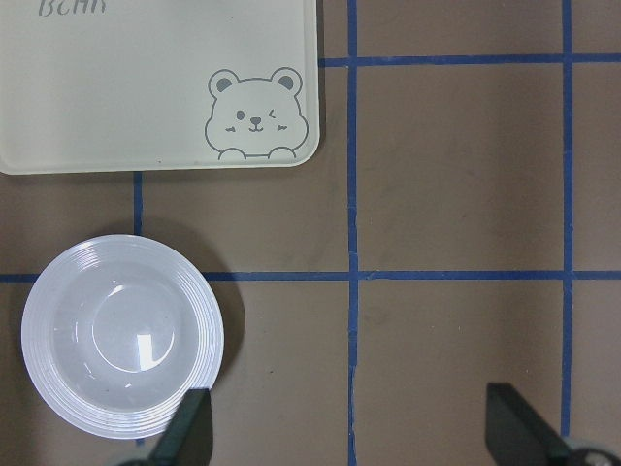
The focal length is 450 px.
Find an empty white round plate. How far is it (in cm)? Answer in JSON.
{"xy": [120, 348], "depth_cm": 51.1}
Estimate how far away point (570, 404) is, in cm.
50.1
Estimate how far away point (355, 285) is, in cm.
50.7
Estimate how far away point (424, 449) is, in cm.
50.7
